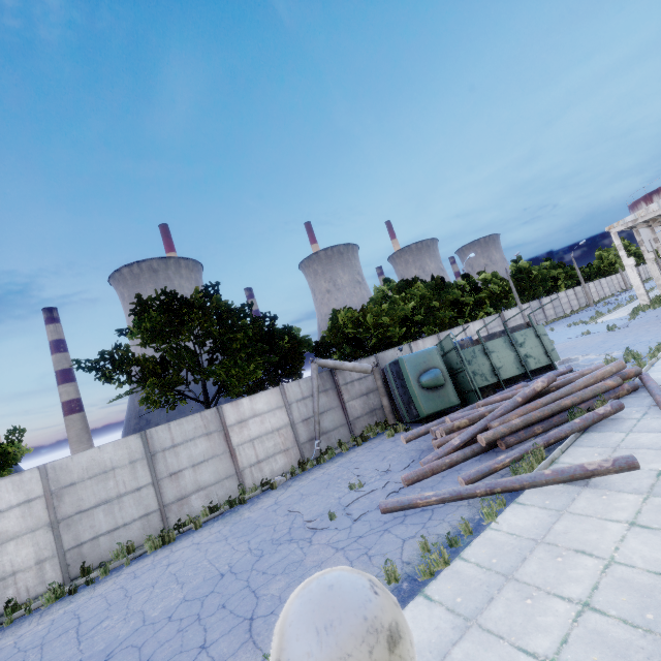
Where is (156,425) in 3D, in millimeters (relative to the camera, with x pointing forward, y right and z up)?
(74438, -39196, -21284)

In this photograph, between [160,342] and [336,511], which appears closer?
[336,511]

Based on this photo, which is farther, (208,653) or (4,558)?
(4,558)

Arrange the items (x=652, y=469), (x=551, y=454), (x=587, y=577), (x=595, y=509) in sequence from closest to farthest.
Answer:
(x=587, y=577), (x=595, y=509), (x=652, y=469), (x=551, y=454)

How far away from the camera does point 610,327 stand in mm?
24266

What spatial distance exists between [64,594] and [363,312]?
58.9 feet

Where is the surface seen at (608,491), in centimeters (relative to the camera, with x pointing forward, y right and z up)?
(638, 538, -310)

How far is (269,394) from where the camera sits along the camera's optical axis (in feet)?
49.9

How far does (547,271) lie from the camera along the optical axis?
59312mm

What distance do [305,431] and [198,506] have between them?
5.21 metres

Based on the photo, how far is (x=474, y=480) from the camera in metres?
8.21

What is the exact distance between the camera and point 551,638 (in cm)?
399

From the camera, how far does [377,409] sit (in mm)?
17875

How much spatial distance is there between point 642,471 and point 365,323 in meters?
16.2

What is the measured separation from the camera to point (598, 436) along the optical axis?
28.6 ft

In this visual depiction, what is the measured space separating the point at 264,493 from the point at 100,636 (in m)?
6.34

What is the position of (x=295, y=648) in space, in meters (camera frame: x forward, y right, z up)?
(0.65, -0.07, -0.62)

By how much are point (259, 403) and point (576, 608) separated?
40.6 feet

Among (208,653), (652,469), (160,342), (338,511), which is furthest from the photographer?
(160,342)

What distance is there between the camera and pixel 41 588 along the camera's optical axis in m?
10.0

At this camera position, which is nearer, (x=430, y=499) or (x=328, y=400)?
(x=430, y=499)

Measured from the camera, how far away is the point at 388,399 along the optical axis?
54.2ft

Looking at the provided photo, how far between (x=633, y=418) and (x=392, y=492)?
691 cm
